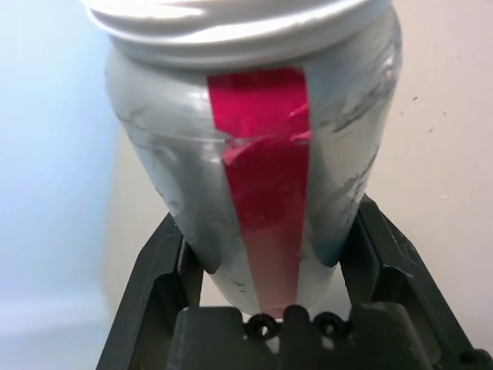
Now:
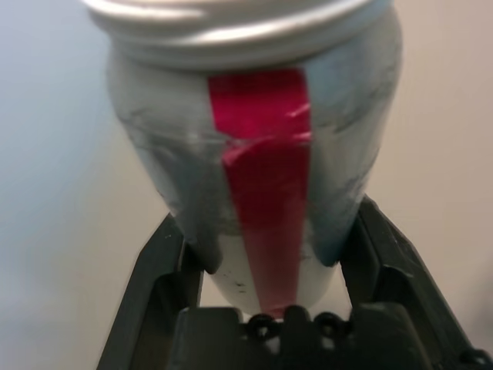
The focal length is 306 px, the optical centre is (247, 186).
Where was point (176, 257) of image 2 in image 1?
on the gripper
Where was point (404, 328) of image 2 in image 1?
on the gripper
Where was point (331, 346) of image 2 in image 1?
on the gripper
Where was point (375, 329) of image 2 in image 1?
on the gripper
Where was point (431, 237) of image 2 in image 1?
[479, 111]
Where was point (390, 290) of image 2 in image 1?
on the gripper
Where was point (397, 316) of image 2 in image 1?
on the gripper
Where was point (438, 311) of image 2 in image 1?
on the gripper
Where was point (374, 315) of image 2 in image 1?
on the gripper
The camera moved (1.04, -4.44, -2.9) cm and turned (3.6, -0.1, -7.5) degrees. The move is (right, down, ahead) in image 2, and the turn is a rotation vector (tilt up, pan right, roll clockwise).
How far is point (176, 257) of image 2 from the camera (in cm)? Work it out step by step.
Same point in image 1: it moves with the camera, so can't triangulate
Depth by eye ≈ 8.6 cm
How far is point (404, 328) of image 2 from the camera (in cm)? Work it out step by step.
Same point in image 1: it moves with the camera, so can't triangulate
Depth by eye ≈ 6.2 cm
